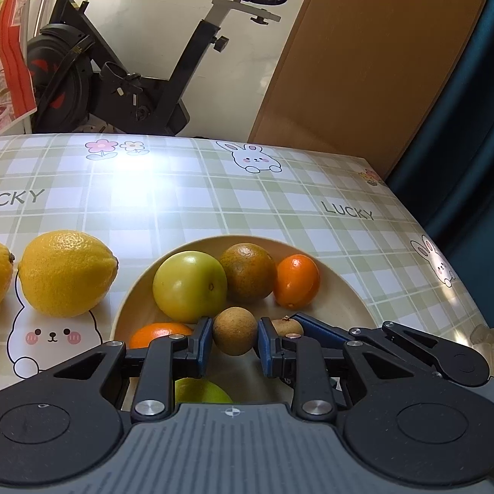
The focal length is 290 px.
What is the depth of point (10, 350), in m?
0.133
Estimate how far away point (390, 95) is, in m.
0.411
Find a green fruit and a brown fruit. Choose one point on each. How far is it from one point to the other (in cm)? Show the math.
Green fruit: at (189, 284), depth ≈ 15.6 cm
Brown fruit: at (250, 268), depth ≈ 18.3 cm
Gap across the image ≈ 3.6 cm
Depth gap = 18.3 − 15.6 = 2.7 cm
Total distance = √(gap across the image² + depth gap²) = √(3.6² + 2.7²) = 4.5 cm
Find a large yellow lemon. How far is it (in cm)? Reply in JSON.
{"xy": [67, 269], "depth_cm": 13.5}
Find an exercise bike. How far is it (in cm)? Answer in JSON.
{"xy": [136, 103], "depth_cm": 76.3}
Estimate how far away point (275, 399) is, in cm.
16.5
